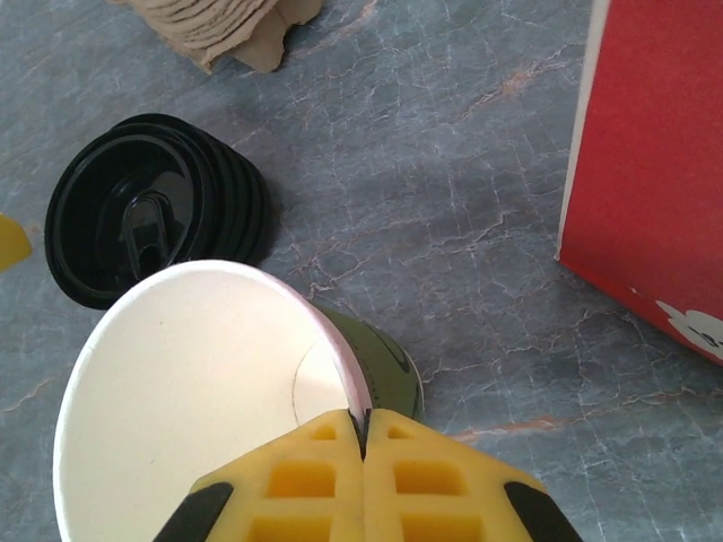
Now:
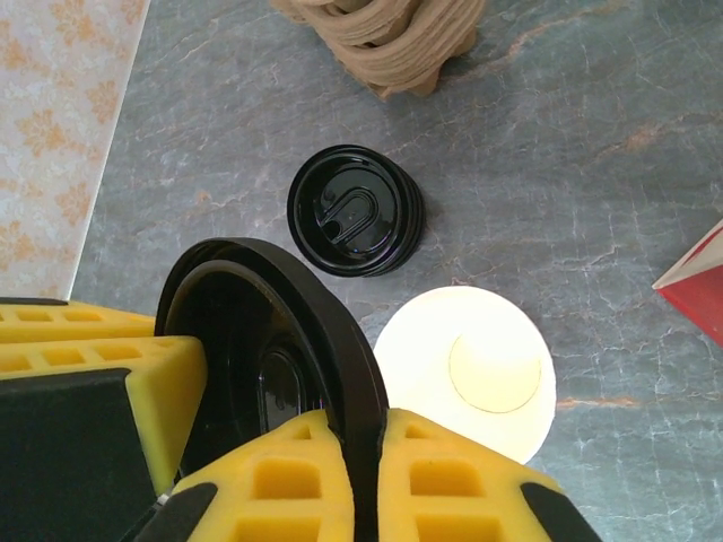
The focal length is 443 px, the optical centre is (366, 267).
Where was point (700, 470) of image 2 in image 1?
[659, 515]
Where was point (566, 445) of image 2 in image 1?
hidden
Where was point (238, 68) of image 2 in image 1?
[79, 78]
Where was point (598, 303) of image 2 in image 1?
[491, 290]
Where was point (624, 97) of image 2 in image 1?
[492, 40]
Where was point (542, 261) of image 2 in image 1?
[418, 246]
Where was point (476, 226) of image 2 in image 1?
[336, 215]
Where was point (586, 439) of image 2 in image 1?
hidden
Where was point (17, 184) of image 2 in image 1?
out of view
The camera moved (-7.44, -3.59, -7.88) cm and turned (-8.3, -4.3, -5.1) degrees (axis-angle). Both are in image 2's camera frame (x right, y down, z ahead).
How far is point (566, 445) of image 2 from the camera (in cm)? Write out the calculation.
Same point in image 1: hidden, so can't triangulate
Depth by eye ≈ 27.7 cm
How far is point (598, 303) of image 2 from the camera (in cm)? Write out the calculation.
Same point in image 1: (491, 290)
Lens distortion: small
Corrected for the turn = (491, 290) rotated by (8.3, 4.3, 5.1) degrees = (528, 238)
Disparity in x = 528 - 598 = -70 px
Pixels from centre = 528 - 366 = 162 px
Depth = (focal length × move right - pixels from centre × move ahead) / disparity = (443 × (-7.44) - 162 × (-7.88)) / (-70) = (-3295.92 - (-1276.56)) / (-70) = -2019.36 / (-70) = 28.8 cm
